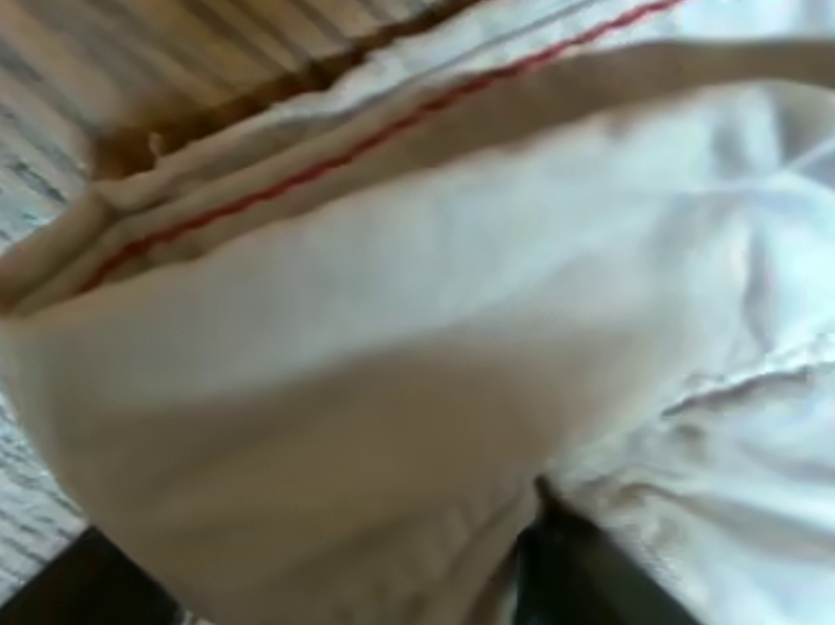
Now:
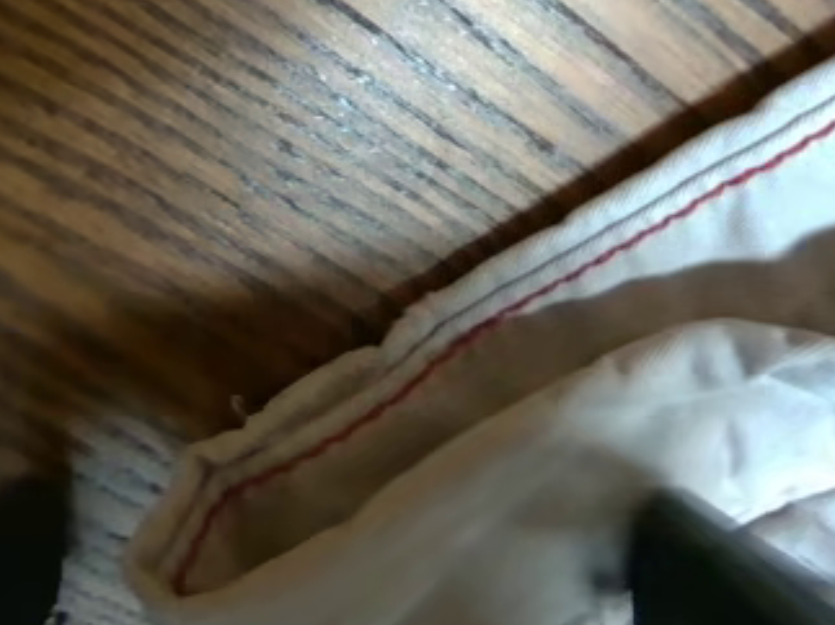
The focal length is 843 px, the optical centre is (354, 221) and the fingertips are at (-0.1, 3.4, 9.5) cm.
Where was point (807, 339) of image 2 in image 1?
out of view
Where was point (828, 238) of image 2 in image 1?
out of view
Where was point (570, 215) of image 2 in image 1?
out of view
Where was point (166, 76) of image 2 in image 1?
out of view
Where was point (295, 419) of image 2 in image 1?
[216, 167]
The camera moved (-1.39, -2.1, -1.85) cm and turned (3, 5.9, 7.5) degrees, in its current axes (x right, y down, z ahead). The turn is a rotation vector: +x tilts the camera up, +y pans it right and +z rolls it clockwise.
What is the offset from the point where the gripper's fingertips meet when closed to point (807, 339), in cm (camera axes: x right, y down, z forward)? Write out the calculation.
In image 1: out of view, so can't triangulate
Estimated depth ≈ 9.4 cm
Right of the camera = (x − centre x) × depth ÷ focal length = (807 − 354) × 9.4 ÷ 843 = 5.1 cm
Down from the camera = (y − centre y) × depth ÷ focal length = (339 − 221) × 9.4 ÷ 843 = 1.3 cm
Offset = (right, down, depth) − fingertips = (5.1, 1.3, 9.4) − (-0.1, 3.4, 9.5) = (5.2, -2.1, -0.1) cm
If I closed now, would that point be between the fingertips? no
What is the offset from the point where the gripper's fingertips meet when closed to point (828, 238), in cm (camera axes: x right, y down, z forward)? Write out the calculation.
In image 1: out of view, so can't triangulate
Estimated depth ≈ 9.8 cm
Right of the camera = (x − centre x) × depth ÷ focal length = (828 − 354) × 9.8 ÷ 843 = 5.5 cm
Down from the camera = (y − centre y) × depth ÷ focal length = (238 − 221) × 9.8 ÷ 843 = 0.2 cm
Offset = (right, down, depth) − fingertips = (5.5, 0.2, 9.8) − (-0.1, 3.4, 9.5) = (5.6, -3.2, 0.3) cm
If I closed now, would that point be between the fingertips? no
